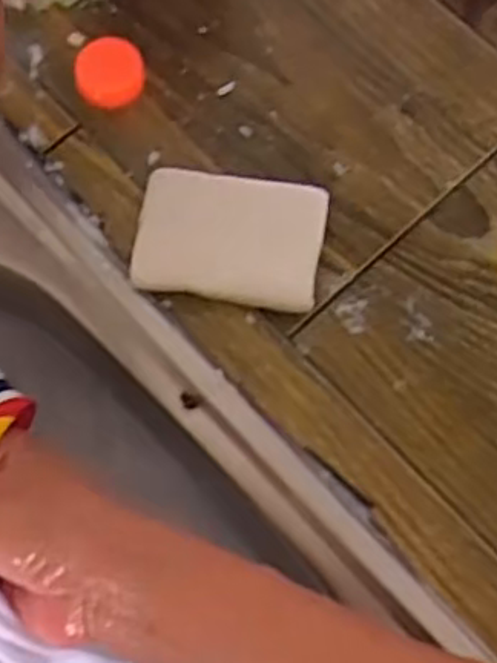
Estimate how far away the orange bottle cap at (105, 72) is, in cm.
42.9
